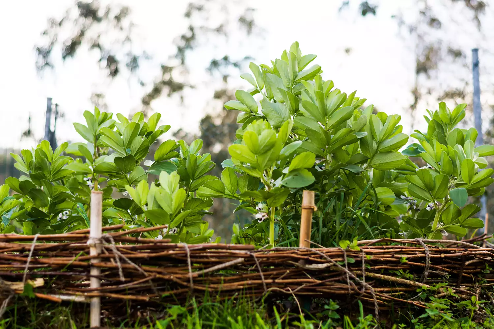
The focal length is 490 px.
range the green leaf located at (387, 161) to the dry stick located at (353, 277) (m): 0.270
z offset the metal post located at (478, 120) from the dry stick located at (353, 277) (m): 1.700
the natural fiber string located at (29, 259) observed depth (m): 0.823
